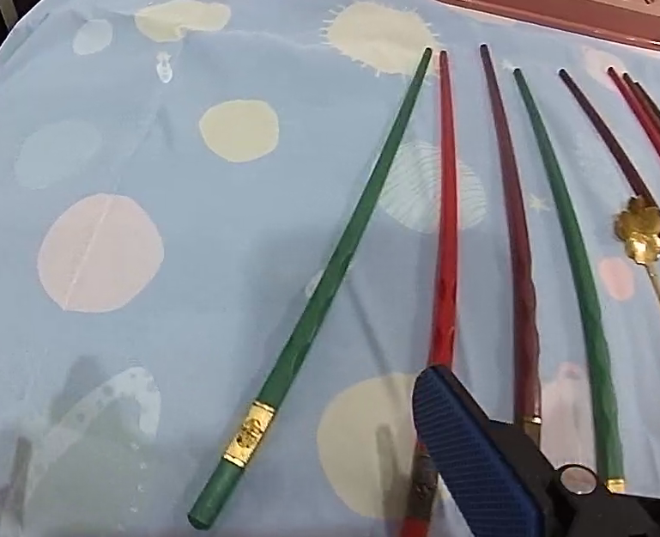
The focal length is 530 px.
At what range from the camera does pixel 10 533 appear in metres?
0.117

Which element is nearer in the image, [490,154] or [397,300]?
[397,300]

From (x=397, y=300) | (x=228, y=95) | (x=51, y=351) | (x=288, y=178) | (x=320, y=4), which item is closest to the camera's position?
(x=51, y=351)

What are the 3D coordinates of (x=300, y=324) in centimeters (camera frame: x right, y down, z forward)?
(-0.9, 1.8, 16.7)

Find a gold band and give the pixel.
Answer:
(249, 435)

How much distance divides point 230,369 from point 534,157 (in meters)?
0.159

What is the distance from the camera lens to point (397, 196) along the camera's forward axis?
0.666 feet

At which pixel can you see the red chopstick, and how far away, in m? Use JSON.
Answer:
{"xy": [446, 278], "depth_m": 0.182}

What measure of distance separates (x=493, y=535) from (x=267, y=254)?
0.402 ft

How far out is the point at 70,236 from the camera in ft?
0.572

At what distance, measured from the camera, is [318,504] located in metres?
0.138

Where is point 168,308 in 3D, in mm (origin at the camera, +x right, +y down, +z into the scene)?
(-52, 13, 165)

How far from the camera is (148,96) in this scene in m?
0.217

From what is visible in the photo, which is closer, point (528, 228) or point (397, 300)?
point (397, 300)

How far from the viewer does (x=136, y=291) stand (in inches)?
6.54

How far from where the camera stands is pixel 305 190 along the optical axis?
0.199 meters

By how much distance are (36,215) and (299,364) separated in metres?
0.115

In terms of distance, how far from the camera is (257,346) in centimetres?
16.2

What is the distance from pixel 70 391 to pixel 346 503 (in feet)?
0.291
